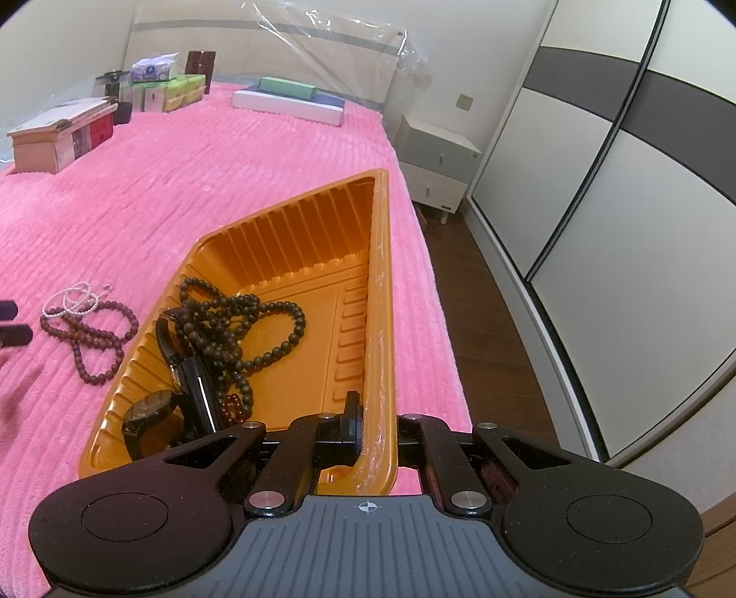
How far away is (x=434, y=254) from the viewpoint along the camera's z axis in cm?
161.4

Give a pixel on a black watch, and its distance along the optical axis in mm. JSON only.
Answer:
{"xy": [152, 411], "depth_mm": 165}

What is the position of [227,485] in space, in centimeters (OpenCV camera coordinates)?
(-2.9, 3.4, 6.1)

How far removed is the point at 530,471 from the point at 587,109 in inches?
63.10

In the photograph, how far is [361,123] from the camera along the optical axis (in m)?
1.062

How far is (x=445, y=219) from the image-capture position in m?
1.853

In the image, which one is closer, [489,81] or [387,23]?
[387,23]

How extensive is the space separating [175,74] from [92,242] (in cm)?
84.2

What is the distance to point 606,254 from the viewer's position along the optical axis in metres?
0.983

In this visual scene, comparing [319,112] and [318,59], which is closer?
[319,112]

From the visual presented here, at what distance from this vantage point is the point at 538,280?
1.341 m

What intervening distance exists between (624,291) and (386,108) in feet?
4.912

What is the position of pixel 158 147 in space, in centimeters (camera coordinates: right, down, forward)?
(-43.2, -35.1, 55.2)

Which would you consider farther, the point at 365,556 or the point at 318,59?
the point at 318,59

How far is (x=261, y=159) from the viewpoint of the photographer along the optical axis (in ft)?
1.999

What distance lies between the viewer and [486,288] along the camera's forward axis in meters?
1.531

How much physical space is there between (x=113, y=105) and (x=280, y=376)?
79.6 centimetres

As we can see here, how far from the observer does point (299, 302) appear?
30.1 centimetres
